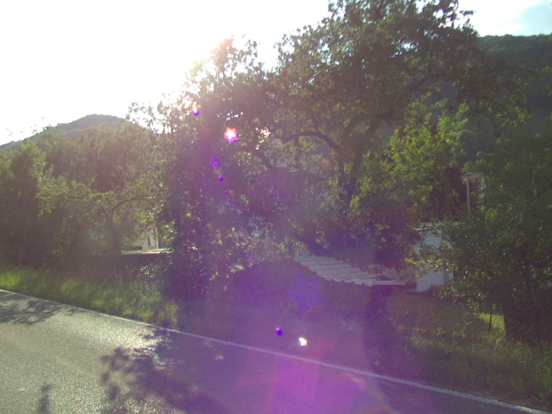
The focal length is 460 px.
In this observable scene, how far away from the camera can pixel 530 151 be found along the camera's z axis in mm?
6578

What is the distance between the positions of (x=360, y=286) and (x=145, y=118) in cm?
682

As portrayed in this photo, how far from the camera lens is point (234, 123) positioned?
30.0ft

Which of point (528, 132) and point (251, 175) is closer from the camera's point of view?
point (528, 132)

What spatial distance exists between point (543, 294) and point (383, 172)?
5874 millimetres

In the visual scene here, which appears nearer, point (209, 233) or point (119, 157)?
point (209, 233)

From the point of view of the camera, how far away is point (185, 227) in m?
9.00

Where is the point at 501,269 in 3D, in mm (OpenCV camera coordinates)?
(3174, 864, 6890)

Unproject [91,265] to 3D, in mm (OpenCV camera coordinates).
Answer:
(-5372, 1652, 13047)

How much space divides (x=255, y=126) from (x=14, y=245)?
33.3 feet

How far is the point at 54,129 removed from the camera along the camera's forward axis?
76.7 feet

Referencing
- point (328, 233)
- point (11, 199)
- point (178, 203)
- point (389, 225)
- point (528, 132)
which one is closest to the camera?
point (528, 132)

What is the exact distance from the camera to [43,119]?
22769 millimetres

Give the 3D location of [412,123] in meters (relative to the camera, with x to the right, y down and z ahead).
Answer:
(3.78, -2.27, 13.41)

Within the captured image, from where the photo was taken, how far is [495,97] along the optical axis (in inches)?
333

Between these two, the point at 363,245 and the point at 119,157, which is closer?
the point at 363,245

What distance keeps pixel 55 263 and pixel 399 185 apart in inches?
467

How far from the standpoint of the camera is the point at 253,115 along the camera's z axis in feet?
29.9

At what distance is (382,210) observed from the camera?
453 inches

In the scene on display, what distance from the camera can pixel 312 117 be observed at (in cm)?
1058

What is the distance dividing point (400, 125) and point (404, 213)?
2.14 meters

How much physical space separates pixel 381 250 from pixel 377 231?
100cm

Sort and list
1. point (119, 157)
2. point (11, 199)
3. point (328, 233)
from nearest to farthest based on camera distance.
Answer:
point (328, 233) → point (11, 199) → point (119, 157)
